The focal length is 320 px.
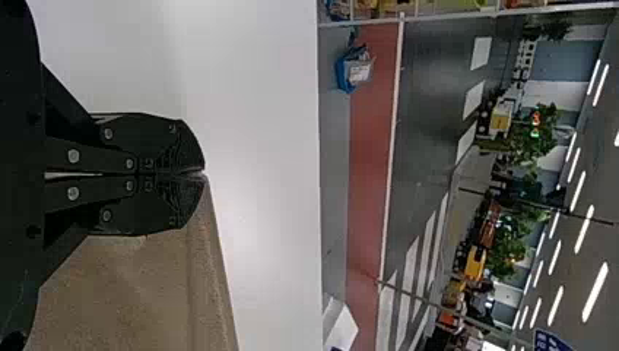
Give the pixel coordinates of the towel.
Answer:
(132, 291)

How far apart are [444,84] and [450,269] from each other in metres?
5.559

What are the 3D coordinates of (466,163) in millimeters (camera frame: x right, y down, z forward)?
(3701, -261, 7434)

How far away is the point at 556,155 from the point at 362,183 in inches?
492.65

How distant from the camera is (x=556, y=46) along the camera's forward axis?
12030mm

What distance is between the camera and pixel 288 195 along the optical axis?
20.04 inches

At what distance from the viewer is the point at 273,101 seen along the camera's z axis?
438mm

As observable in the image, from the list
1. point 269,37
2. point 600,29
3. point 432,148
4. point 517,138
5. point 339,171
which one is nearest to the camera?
point 269,37

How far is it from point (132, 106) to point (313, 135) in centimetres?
28.6

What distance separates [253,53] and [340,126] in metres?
1.883

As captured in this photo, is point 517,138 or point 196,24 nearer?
point 196,24

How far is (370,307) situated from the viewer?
3.830 meters

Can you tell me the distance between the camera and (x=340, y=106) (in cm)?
218.0

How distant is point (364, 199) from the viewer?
2.945 meters

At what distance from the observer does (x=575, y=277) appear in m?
7.065

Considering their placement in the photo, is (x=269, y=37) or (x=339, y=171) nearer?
(x=269, y=37)

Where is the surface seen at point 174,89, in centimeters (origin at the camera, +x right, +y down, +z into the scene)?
(-14.0, -8.7, 32.5)

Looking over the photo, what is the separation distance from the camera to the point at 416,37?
3.183m
